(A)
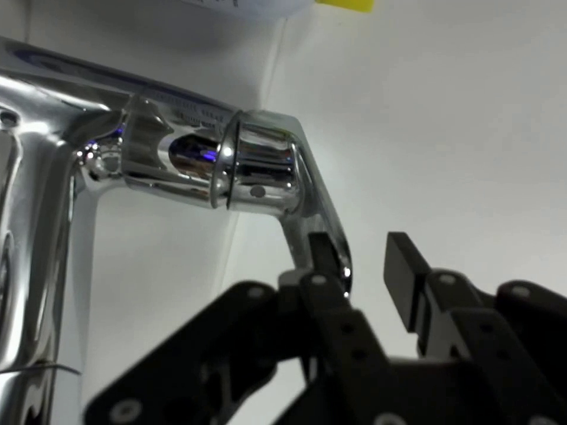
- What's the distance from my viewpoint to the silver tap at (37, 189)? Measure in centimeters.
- 19.0 centimetres
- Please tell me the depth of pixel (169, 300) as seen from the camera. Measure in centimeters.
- 30.7 centimetres
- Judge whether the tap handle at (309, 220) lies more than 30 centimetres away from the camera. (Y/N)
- N
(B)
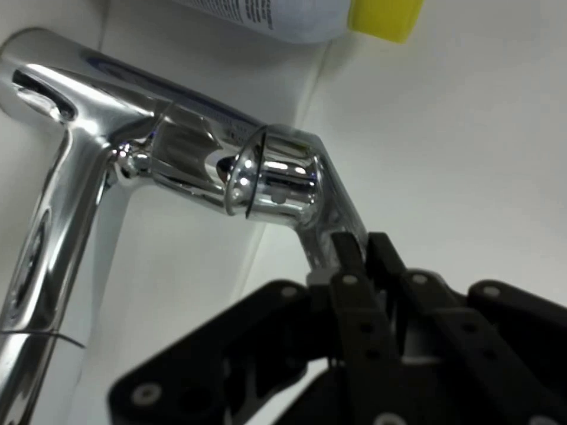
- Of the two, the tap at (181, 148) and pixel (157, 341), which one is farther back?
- pixel (157, 341)
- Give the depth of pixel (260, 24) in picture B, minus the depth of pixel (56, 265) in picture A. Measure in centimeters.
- 3.9 centimetres
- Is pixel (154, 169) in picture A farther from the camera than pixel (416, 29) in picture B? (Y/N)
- N
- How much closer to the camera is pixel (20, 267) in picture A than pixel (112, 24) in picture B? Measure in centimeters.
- 12.5 centimetres
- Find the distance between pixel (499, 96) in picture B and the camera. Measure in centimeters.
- 24.8 centimetres
